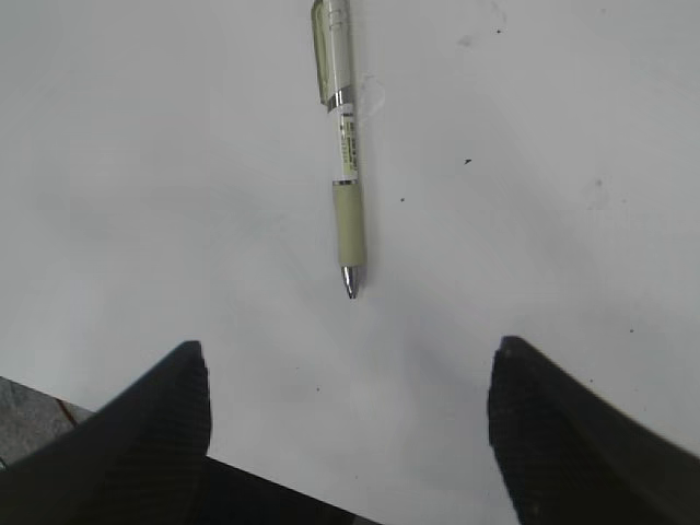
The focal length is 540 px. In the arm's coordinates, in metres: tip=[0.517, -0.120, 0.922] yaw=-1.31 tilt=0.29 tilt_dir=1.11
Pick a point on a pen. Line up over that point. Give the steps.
Pen: pixel (346, 212)
Going straight down, the gripper lands at: (403, 229)
Gap right in the image ≈ -0.026 m
Gap up in the image ≈ 0.008 m
Image right, in the arm's axes = (cos(yaw), sin(yaw)) = (cos(-1.31), sin(-1.31)) = (0.258, -0.966)
Image up, in the arm's axes = (-sin(yaw), cos(yaw)) = (0.966, 0.258)
Move = gap right * image right + gap up * image up = -0.026 * (0.258, -0.966) + 0.008 * (0.966, 0.258) = (0.001, 0.027) m
Goal = tip + move = (0.517, -0.120) + (0.001, 0.027) = (0.518, -0.093) m
Distance to move = sqrt(0.001^2 + 0.027^2) = 0.027 m
Lined up before moving (within 0.02 m)? 0.027 >= 0.02, so no
